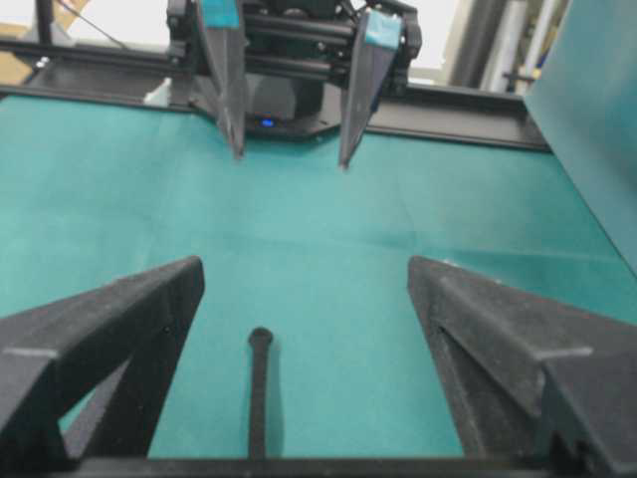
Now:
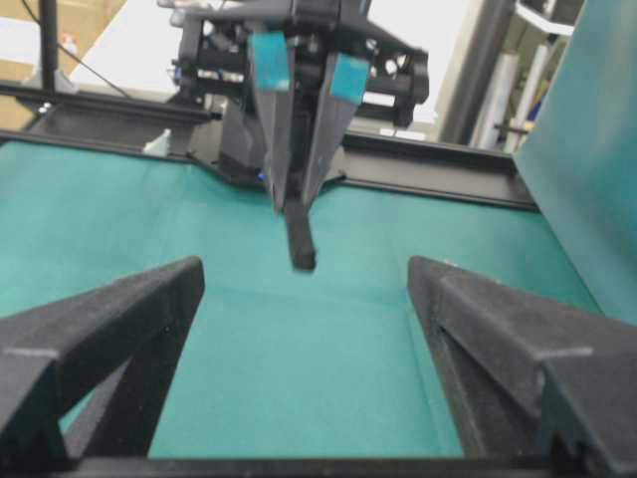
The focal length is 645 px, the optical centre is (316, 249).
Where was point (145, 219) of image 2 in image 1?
[148, 170]
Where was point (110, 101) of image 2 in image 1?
[109, 53]
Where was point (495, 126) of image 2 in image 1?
[504, 75]
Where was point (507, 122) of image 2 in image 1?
[516, 71]
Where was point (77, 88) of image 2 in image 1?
[74, 41]
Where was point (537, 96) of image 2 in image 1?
[546, 43]
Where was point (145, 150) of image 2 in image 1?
[146, 101]
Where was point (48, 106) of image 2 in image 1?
[46, 60]
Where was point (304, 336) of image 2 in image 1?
[312, 281]
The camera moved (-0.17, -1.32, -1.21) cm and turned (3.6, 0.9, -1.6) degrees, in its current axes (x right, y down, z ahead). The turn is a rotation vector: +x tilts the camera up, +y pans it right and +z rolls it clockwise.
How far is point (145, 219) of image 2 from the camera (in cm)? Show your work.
In image 1: (148, 170)
Lens distortion: small
With the camera's turn undone = (148, 170) rotated by (-3.6, -0.9, 1.6) degrees = (140, 206)
Disparity in y = 206 - 219 = -13 px
Pixels from centre = 206 - 249 = -43 px
Depth = (focal length · move down - pixels from centre · move ahead) / disparity = (645 · (-1.32) - (-43) · (-1.21)) / (-13) = (-851.4 - 52.03) / (-13) = -903.43 / (-13) = 69.5 cm
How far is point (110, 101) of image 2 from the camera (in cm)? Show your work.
In image 1: (109, 53)
Lens distortion: small
With the camera's turn undone = (109, 53) rotated by (-3.6, -0.9, 1.6) degrees = (106, 90)
Disparity in y = 90 - 101 = -11 px
Pixels from centre = 90 - 249 = -159 px
Depth = (focal length · move down - pixels from centre · move ahead) / disparity = (645 · (-1.32) - (-159) · (-1.21)) / (-11) = (-851.4 - 192.39) / (-11) = -1043.79 / (-11) = 94.9 cm
